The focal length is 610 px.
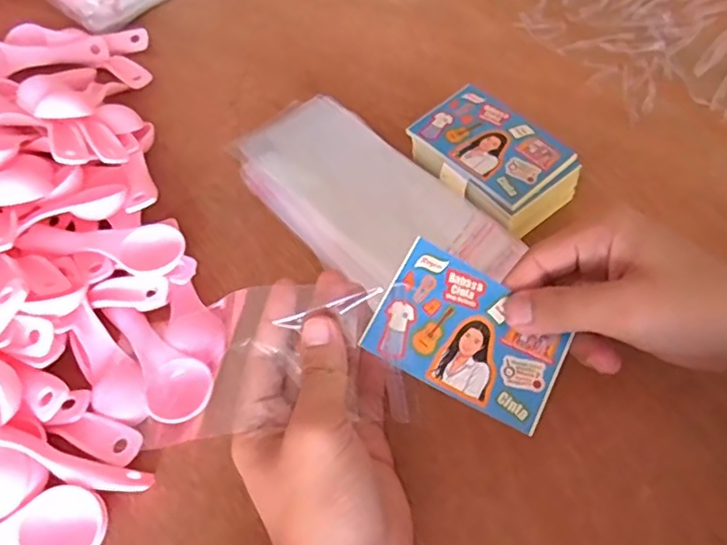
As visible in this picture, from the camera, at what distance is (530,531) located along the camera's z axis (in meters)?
0.29

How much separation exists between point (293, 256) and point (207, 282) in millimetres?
55

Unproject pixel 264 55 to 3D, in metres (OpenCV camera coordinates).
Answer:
(-0.082, -0.181, 0.516)

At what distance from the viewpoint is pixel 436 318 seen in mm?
291

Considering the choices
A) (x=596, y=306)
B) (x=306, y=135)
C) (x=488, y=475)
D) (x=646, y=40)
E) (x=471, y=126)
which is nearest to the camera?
(x=596, y=306)

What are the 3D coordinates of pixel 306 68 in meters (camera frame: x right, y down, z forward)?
(-0.046, -0.166, 0.499)

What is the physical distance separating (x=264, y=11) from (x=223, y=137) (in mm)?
164

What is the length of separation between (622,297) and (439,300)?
0.272 ft

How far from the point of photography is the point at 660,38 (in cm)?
48.2

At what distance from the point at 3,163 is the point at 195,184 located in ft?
0.38

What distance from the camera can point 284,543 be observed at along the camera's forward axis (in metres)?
0.24

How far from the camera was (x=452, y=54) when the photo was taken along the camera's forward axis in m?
0.50

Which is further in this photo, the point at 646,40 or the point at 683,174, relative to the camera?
the point at 646,40

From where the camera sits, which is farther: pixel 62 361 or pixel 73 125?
pixel 73 125

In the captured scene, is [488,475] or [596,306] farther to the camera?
[488,475]

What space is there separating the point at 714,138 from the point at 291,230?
11.95 inches

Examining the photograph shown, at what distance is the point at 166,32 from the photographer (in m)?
0.54

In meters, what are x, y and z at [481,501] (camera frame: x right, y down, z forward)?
(0.059, 0.114, 0.299)

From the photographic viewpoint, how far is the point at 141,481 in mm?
315

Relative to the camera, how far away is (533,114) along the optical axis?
1.468 feet

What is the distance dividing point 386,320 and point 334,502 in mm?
86

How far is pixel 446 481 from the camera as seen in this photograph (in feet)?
1.00

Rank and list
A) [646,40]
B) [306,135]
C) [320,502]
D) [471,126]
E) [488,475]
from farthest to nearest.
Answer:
[646,40]
[306,135]
[471,126]
[488,475]
[320,502]
